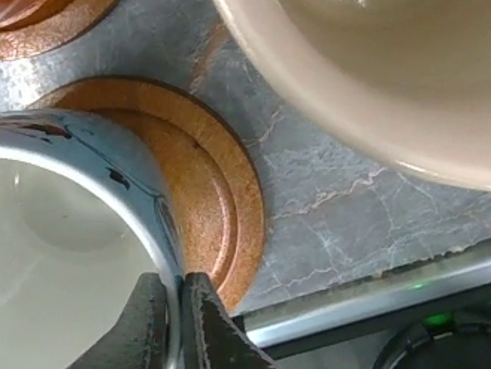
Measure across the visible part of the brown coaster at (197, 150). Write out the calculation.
Physical span ≈ 8.9 cm
Opposite edges: (95, 79), (260, 255)
Span in pixels = √((260 - 95)² + (255 - 79)²) = 241 px
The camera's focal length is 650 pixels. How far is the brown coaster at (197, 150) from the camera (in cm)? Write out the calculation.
Depth = focal length · physical span / span in pixels = 650 · 8.9 / 241 = 24.0 cm
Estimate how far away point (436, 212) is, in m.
0.240
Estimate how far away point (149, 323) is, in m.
0.109
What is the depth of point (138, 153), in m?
0.176
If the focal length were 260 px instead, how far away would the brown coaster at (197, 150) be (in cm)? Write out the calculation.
Depth = focal length · physical span / span in pixels = 260 · 8.9 / 241 = 9.6 cm
